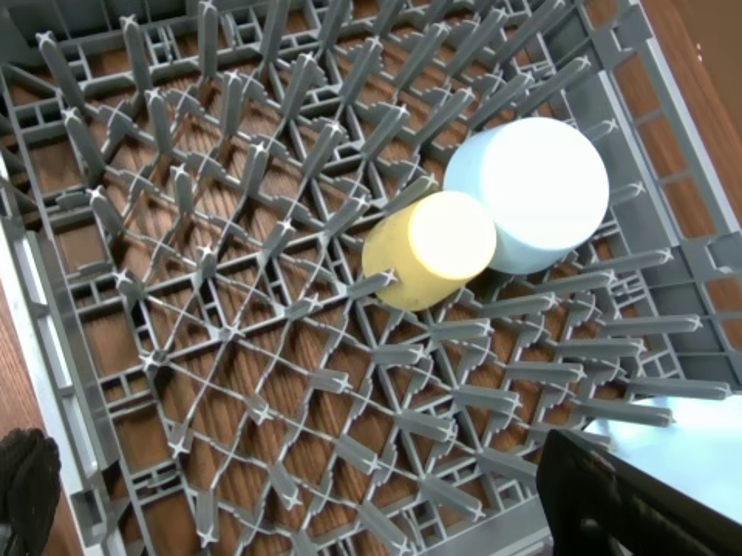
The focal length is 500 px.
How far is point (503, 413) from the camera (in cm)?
36.5
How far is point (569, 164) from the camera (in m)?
0.352
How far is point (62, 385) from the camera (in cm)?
29.9
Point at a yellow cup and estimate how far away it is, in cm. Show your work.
Location: (433, 240)
Opposite edges: (395, 271), (486, 212)
Apparent size = √((486 − 395)² + (271 − 212)²) = 108 px
True size ≈ 6.7 cm
Distance = focal length × true size ÷ apparent size = 500 × 6.7 ÷ 108 = 31.0 cm
